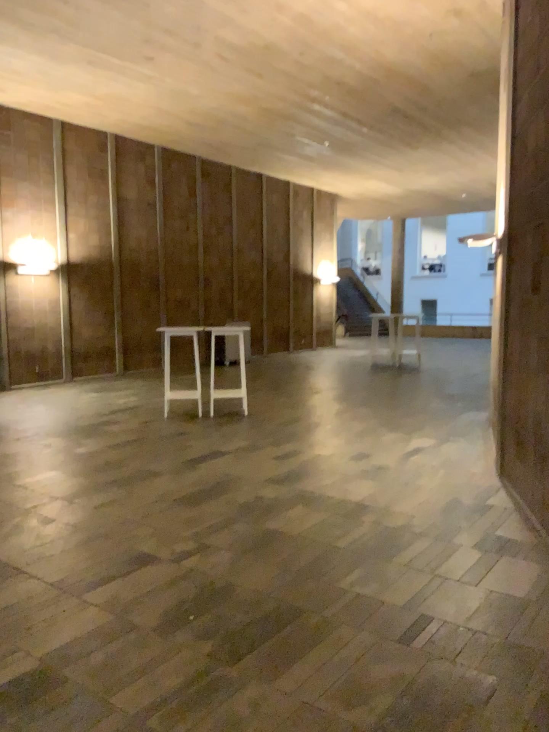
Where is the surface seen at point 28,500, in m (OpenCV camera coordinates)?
(-1.89, 1.05, 4.70)

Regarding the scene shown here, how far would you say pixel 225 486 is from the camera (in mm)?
4984

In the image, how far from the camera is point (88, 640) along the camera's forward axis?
2803 mm

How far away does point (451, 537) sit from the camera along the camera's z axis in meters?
3.93

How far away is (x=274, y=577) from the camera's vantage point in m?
3.41

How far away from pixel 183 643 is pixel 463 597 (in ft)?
4.77

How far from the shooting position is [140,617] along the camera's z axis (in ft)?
9.82

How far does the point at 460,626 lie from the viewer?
291 cm

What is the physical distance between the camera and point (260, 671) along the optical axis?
2570 millimetres

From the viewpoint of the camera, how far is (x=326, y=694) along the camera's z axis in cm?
242

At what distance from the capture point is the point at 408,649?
273 cm

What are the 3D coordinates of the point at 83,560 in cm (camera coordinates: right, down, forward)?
(-114, 117, 364)

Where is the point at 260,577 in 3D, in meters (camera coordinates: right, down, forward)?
(-0.09, 1.19, 3.41)

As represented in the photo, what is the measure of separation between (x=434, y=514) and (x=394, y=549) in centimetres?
67
